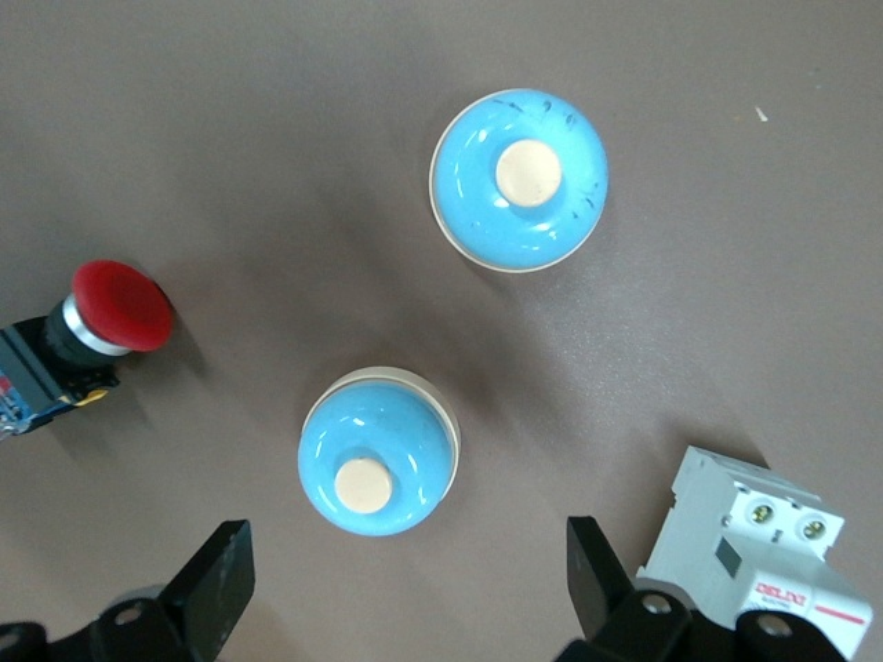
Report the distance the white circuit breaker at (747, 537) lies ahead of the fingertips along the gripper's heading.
Along the tool axis, the white circuit breaker at (747, 537) sits beyond the tool tip by 0.7 centimeters.
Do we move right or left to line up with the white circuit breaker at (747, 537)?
To bring the tool in line with the white circuit breaker at (747, 537), nudge it right.
